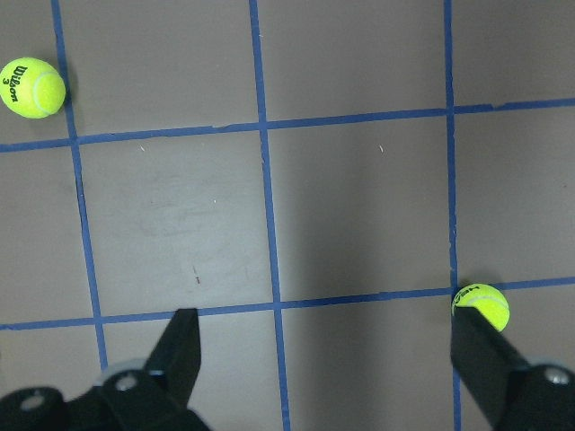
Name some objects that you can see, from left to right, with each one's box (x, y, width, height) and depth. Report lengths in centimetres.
1. yellow tennis ball: [0, 57, 66, 62]; 46.2 cm
2. yellow tennis ball: [452, 284, 58, 47]; 50.7 cm

